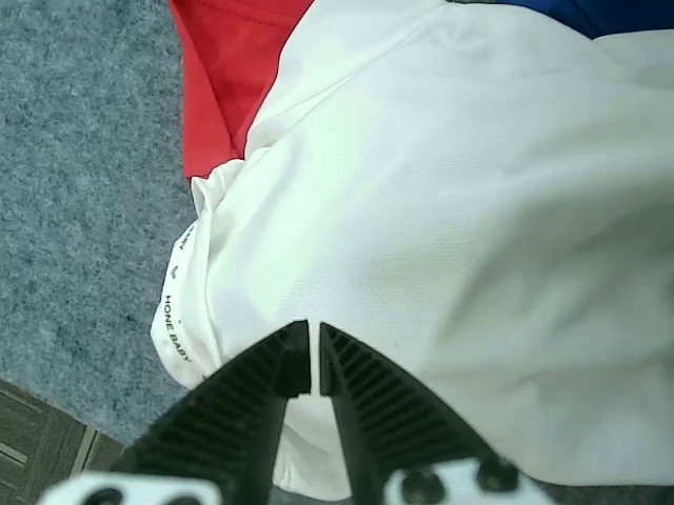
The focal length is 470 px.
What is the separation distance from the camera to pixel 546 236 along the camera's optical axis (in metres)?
0.147

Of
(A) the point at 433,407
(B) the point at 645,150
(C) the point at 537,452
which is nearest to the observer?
(A) the point at 433,407

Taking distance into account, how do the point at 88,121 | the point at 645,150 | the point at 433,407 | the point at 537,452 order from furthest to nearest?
the point at 88,121
the point at 537,452
the point at 645,150
the point at 433,407

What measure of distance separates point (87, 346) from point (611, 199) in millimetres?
272

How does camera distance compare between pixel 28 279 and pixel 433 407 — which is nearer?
pixel 433 407

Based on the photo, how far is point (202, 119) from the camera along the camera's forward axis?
0.227 m

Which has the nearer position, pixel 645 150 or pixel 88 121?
pixel 645 150

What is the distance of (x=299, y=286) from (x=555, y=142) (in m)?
0.091

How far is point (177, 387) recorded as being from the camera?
0.894 feet

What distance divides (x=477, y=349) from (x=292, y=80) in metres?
0.133

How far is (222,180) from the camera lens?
201 millimetres

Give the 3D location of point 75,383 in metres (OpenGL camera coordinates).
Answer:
(-0.154, -0.077, -0.282)

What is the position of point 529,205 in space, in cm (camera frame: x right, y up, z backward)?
(5.8, 1.5, -14.3)

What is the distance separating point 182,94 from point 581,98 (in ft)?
0.601

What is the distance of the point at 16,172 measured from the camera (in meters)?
0.264

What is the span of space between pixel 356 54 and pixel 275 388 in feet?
0.462

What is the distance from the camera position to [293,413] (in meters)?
0.167

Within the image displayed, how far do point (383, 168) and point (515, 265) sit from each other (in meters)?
0.051

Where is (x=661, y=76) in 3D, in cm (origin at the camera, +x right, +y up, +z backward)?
(10.3, 5.6, -15.0)

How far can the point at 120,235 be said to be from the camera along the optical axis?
261 mm

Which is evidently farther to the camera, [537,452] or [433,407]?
[537,452]

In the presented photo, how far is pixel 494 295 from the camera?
14.6 cm

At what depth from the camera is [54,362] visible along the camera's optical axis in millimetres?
282
